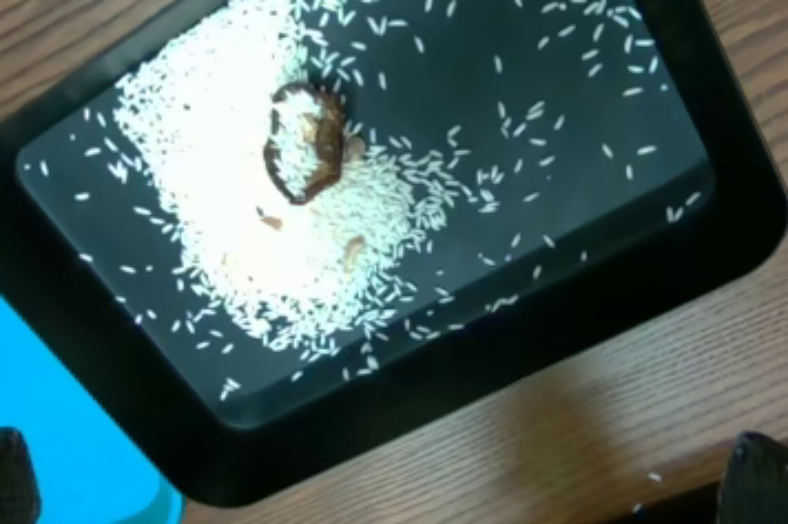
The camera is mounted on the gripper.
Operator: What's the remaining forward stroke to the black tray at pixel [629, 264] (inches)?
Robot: 7.4 inches
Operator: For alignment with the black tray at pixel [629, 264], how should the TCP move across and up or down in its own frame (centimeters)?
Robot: 10.4 centimeters to the right; 7.3 centimeters down
